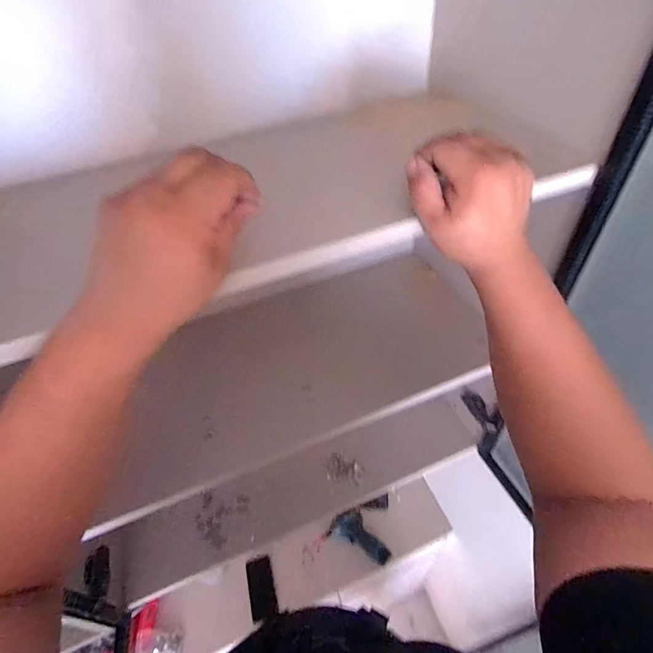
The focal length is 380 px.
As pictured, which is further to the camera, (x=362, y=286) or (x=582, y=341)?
(x=362, y=286)

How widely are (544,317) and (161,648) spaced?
1361 mm

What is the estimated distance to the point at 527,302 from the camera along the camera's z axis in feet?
1.107

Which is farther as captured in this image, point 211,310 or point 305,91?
point 211,310

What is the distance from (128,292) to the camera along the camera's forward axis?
0.255 metres

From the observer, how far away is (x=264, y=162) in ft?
1.970

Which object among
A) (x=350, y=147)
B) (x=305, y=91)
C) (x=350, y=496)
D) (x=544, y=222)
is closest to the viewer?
(x=544, y=222)

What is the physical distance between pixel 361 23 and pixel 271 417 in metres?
0.678

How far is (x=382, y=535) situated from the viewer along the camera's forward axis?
1255mm

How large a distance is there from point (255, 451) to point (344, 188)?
53.0cm

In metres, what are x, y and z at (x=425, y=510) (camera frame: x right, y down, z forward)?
(0.329, 0.613, 1.260)

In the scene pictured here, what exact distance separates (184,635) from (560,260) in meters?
1.387

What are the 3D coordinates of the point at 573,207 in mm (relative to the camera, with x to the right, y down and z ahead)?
(284, -137, 435)

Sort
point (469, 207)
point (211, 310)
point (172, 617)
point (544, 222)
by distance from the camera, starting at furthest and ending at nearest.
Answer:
1. point (172, 617)
2. point (211, 310)
3. point (544, 222)
4. point (469, 207)

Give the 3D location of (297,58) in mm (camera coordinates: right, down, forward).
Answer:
(-41, -380, 535)

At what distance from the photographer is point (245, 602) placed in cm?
117.2

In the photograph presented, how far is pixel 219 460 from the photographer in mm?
724

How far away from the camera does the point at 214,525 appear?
76.5 centimetres

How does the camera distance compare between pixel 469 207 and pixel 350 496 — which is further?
pixel 350 496

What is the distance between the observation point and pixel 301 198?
25.48 inches

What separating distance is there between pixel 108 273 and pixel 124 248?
0.021m

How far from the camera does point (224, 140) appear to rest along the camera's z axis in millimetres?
561

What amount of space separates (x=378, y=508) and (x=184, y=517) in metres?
0.686
